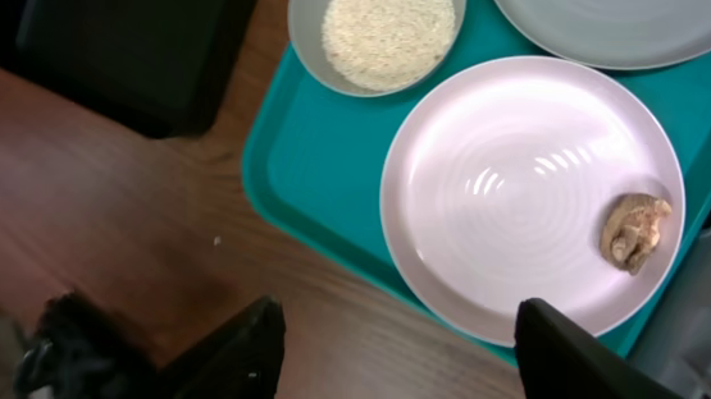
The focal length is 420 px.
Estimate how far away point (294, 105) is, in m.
0.332
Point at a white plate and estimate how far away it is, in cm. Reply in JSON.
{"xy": [528, 141], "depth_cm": 28.2}
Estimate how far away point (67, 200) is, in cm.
39.9
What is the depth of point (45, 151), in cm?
40.8
